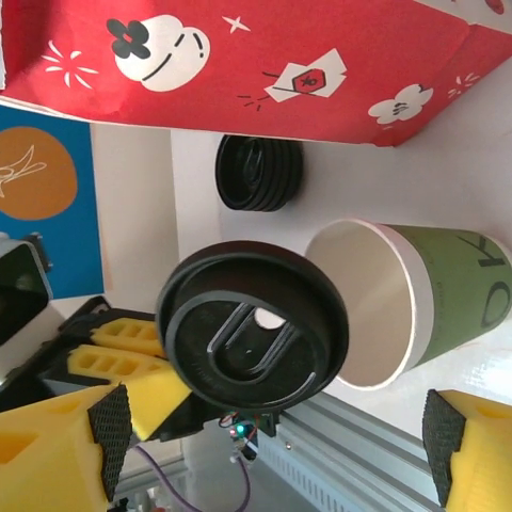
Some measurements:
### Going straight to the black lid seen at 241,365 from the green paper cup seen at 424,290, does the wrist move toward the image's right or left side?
left

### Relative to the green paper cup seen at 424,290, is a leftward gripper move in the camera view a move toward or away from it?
away from

